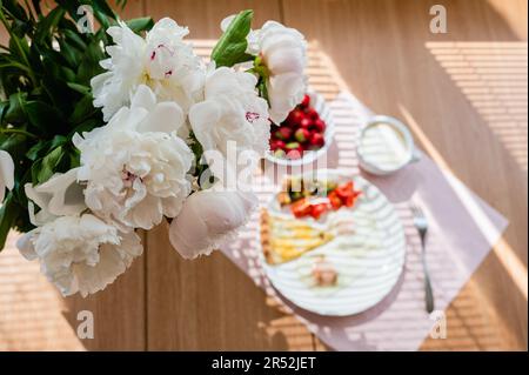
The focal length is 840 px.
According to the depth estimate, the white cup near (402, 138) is 1.52 metres from the camera.
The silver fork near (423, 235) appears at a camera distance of 1.48 metres.
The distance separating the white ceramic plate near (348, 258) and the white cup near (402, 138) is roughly 0.25 metres.
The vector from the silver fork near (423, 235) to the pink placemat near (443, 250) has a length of 0.05 metres.
